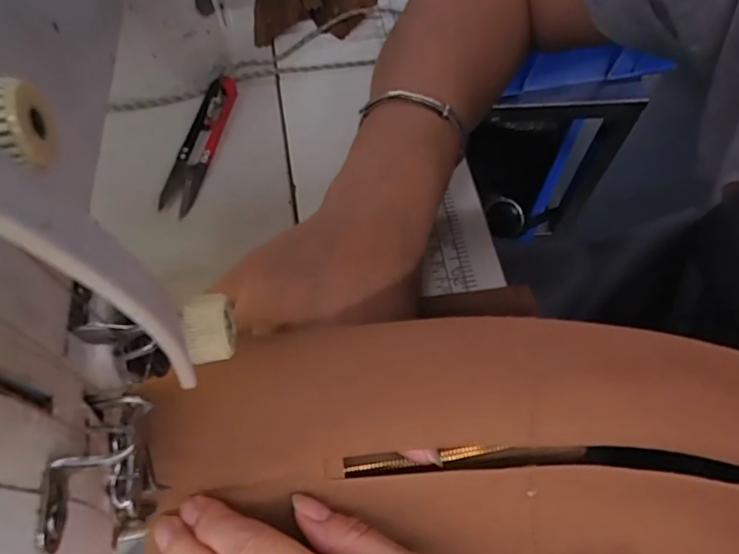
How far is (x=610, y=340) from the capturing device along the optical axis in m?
0.20

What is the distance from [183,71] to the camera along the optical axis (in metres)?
0.35

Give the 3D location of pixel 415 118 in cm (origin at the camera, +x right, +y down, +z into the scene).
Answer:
(2.4, -8.2, 27.6)

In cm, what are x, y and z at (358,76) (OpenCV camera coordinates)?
(-0.8, -14.2, 37.9)

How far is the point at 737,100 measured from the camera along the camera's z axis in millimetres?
279

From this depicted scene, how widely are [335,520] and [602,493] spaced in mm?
118

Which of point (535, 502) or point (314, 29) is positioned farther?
point (314, 29)

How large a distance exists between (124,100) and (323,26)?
0.15 meters

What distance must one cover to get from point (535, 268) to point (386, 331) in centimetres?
29.7

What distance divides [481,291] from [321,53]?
21.4cm

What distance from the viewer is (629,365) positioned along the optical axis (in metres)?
0.20

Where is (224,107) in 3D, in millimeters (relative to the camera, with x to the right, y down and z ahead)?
(-98, -116, 364)

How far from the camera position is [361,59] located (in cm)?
38.1

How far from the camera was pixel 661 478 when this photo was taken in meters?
0.23

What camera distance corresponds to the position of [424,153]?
0.897 ft

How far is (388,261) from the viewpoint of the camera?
9.93 inches

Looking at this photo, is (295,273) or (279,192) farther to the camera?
(279,192)

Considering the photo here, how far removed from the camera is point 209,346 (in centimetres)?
15.6

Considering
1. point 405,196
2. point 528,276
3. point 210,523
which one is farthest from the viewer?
point 528,276

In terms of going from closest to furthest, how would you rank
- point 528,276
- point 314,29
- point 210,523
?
point 210,523 < point 314,29 < point 528,276

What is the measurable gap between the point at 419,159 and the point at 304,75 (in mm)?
155

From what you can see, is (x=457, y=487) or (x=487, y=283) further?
(x=487, y=283)

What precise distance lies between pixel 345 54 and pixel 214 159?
0.414 ft
